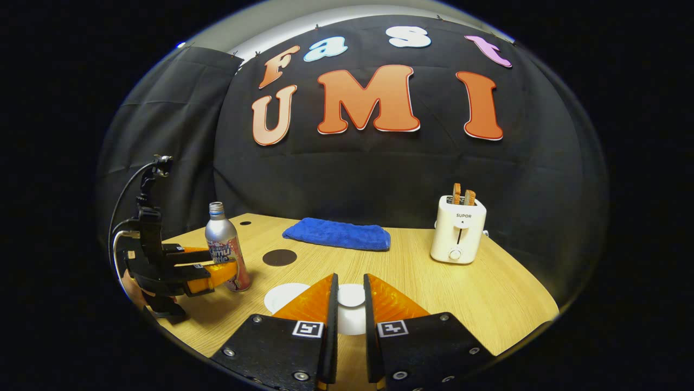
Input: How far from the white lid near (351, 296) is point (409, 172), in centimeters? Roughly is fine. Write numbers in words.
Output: Fifty-one centimetres.
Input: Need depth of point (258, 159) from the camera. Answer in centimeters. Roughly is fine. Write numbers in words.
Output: Seventy-six centimetres.
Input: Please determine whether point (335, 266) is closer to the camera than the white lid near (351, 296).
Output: No.
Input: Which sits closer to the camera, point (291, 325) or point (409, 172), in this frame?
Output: Point (291, 325).
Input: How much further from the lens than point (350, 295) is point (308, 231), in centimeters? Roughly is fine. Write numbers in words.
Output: Forty-seven centimetres.
